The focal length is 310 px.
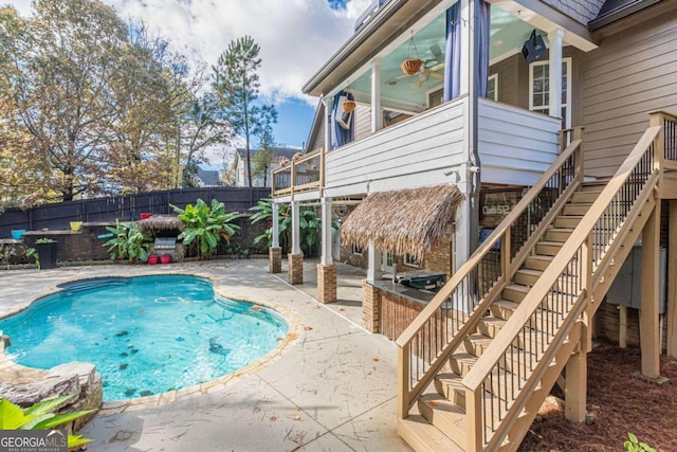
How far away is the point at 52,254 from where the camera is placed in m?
14.0

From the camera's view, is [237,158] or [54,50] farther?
[237,158]

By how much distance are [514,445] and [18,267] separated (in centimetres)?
1947

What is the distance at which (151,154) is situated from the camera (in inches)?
920

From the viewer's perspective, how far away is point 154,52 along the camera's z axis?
886 inches

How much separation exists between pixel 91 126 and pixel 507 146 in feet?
78.5

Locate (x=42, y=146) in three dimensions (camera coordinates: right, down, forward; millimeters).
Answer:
(-16563, -4444, 17359)

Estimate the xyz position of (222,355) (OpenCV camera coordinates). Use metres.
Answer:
(-2.51, 2.80, 6.71)

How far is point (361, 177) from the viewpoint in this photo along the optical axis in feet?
23.5

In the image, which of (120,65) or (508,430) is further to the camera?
(120,65)

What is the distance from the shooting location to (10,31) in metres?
16.7

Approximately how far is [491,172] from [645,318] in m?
3.26

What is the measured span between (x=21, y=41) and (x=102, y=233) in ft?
39.3

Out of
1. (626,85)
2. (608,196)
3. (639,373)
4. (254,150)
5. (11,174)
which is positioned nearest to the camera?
(608,196)

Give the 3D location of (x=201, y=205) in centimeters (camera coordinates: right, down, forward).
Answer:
(-711, -104, 1608)

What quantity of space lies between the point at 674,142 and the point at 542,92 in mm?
2582

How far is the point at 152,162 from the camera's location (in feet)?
72.9

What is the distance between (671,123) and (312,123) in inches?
620

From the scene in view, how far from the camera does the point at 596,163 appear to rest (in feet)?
21.1

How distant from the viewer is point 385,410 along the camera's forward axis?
4008 mm

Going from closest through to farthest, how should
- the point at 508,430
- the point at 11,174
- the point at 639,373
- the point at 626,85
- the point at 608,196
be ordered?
the point at 508,430 → the point at 608,196 → the point at 639,373 → the point at 626,85 → the point at 11,174

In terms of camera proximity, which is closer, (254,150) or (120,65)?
(120,65)

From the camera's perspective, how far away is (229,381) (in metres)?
4.77
